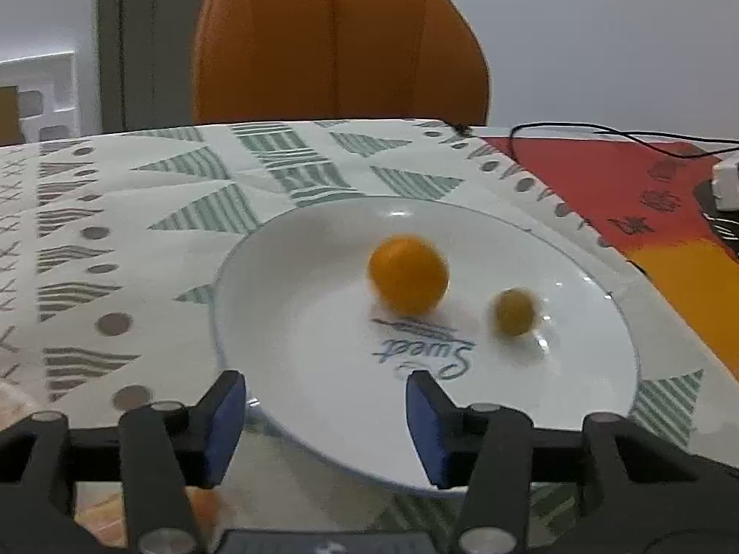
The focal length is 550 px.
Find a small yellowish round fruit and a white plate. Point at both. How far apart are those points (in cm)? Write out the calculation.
Small yellowish round fruit: pixel (515, 311), depth ≈ 27.7 cm
White plate: pixel (326, 360), depth ≈ 26.1 cm
Difference in the image plane ≈ 10.2 cm
Depth difference = 27.7 − 26.1 = 1.6 cm
Distance = √(difference in the image plane² + depth difference²) = √(10.2² + 1.6²) = 10.3 cm
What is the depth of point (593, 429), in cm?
8.9
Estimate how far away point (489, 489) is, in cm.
7.2
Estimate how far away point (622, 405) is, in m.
0.206
